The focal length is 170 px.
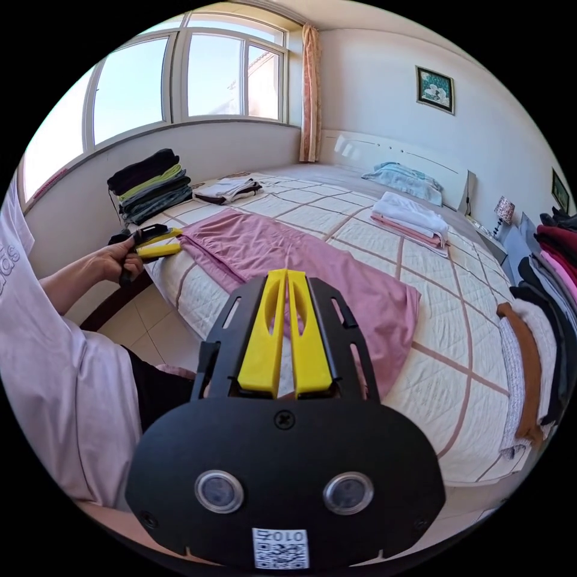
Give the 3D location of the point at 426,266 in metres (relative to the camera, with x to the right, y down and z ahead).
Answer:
(0.392, -0.077, 0.382)

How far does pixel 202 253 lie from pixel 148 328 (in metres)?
1.067

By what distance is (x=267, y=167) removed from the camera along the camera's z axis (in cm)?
157.0

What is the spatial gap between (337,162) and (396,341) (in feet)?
8.718

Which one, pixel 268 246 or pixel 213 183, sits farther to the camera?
pixel 213 183

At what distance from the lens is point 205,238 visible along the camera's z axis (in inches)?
15.74

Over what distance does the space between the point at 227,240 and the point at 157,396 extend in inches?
15.11

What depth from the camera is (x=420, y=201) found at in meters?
1.117

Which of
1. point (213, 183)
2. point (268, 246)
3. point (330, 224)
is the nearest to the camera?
point (268, 246)

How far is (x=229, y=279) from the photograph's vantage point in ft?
1.042

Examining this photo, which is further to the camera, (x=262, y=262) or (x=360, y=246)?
(x=360, y=246)

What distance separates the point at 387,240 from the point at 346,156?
226.3cm

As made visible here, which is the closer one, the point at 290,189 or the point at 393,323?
the point at 393,323

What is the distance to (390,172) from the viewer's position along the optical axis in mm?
1329

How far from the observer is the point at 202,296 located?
1.060ft

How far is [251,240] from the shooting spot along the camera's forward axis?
0.399 metres

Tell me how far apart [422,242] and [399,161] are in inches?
78.88

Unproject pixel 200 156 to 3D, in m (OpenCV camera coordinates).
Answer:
(-0.749, -1.154, 1.017)

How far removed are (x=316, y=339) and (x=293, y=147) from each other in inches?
99.95

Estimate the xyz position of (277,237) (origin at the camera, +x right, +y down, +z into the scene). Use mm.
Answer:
(-28, -134, 389)

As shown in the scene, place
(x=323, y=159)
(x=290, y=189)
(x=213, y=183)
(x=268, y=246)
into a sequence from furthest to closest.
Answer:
(x=323, y=159) → (x=213, y=183) → (x=290, y=189) → (x=268, y=246)

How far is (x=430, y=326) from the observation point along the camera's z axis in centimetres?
24.5

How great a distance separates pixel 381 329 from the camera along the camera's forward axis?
23.1cm
